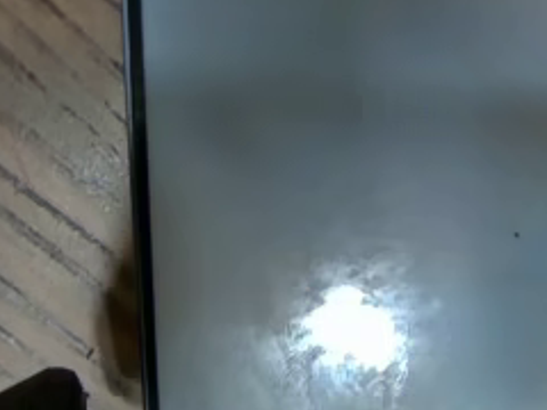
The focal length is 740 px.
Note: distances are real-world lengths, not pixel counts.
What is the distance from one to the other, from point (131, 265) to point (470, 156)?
4.6cm

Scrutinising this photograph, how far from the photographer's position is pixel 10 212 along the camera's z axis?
10.1 centimetres

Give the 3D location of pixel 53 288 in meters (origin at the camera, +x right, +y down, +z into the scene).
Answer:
(-0.027, 0.010, 0.105)

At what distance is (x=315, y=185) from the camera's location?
83mm

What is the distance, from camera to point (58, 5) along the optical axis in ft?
0.28

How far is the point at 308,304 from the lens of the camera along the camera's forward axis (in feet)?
0.30

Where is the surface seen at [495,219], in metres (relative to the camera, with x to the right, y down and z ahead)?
(0.024, 0.002, 0.079)

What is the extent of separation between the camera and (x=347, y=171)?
3.19 inches

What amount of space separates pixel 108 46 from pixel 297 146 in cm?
2.4

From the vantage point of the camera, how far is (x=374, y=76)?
0.07 metres

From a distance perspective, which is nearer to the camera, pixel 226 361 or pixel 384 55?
pixel 384 55

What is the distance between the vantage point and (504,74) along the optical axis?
2.80 inches

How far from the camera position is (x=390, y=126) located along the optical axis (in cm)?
7.7

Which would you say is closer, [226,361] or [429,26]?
[429,26]

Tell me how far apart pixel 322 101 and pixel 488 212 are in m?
0.02

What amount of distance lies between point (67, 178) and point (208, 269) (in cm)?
2.0

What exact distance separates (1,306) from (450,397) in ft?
0.20

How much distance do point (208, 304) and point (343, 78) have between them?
3.4 centimetres

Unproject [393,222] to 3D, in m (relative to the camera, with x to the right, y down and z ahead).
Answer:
(0.013, 0.002, 0.082)

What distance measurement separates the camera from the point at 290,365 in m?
0.10
